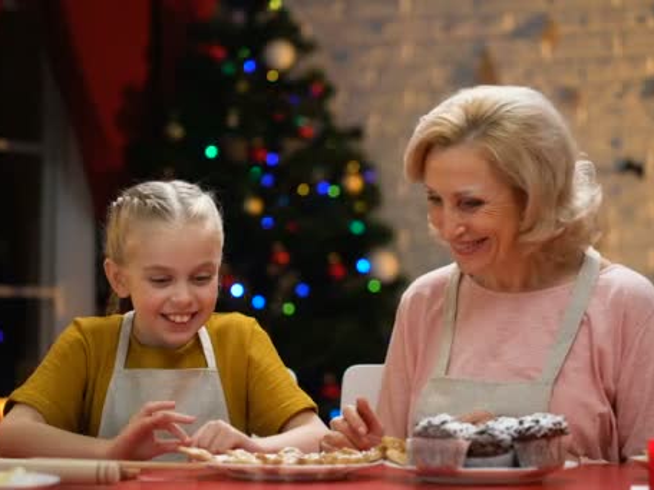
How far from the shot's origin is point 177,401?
155 inches

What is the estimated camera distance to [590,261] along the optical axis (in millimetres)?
3963

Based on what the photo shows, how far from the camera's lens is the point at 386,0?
9.95 m

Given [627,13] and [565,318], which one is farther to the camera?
[627,13]

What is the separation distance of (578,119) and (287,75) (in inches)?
50.5

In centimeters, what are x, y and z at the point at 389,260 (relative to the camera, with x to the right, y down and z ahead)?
(24, 6, 869)

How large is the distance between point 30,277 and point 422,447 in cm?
575

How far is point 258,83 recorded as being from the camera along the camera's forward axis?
8596 millimetres

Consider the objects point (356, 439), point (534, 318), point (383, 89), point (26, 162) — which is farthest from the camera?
point (383, 89)

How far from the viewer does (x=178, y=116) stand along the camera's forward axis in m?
8.57

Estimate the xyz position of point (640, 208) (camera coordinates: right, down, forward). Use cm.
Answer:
(128, -15, 929)

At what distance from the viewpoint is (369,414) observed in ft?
10.8

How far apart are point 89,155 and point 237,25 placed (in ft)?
2.56

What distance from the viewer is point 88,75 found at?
27.3 feet

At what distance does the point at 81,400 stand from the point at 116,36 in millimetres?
4754

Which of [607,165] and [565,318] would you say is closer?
[565,318]

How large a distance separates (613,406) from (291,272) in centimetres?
475

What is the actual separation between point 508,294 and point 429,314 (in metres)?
0.17

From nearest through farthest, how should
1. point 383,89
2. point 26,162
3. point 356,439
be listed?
1. point 356,439
2. point 26,162
3. point 383,89

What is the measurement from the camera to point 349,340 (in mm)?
8339

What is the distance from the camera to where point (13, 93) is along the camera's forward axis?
8259mm

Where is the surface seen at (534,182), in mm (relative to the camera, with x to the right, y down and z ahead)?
(343, -103, 3777)

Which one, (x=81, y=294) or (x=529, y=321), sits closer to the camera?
(x=529, y=321)
